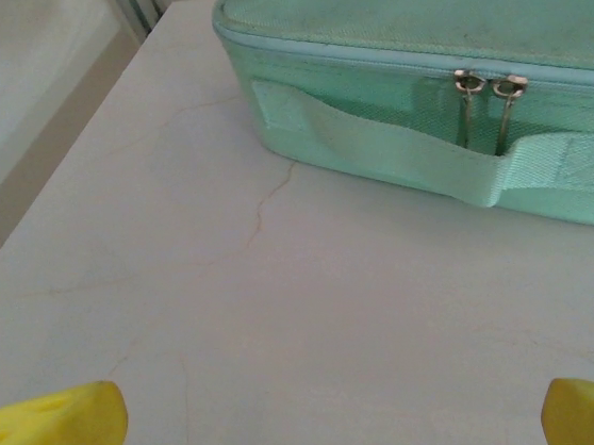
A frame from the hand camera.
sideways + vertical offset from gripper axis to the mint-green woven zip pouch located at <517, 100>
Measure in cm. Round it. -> Right 7cm; up 5cm
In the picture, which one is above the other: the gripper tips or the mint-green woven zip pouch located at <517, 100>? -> The mint-green woven zip pouch located at <517, 100>
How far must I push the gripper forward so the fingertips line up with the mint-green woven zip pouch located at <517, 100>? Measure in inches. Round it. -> 4in
